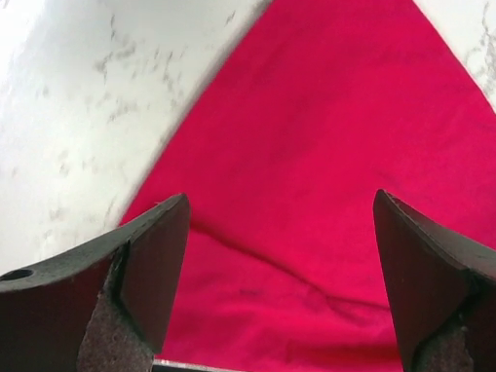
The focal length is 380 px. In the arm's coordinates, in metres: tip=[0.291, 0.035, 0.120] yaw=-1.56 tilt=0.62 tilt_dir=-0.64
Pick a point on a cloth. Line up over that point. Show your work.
Cloth: at (342, 99)
Spot straight below the gripper: (212, 121)
Error right in the picture ≈ 0.096 m
Error up in the picture ≈ 0.003 m
Picture right, in the arm's axes = (cos(yaw), sin(yaw)) = (cos(-1.56), sin(-1.56)) = (0.011, -1.000)
Picture up, in the arm's axes = (-sin(yaw), cos(yaw)) = (1.000, 0.011)
Move = error right × picture right + error up × picture up = 0.096 × (0.011, -1.000) + 0.003 × (1.000, 0.011) = (0.004, -0.096) m
New position = tip + move = (0.291, 0.035) + (0.004, -0.096) = (0.295, -0.061) m
Length of the move = √(0.004² + (-0.096)²) = 0.096 m
Lined up before moving (within 0.02 m)? 0.096 ≥ 0.02, so no
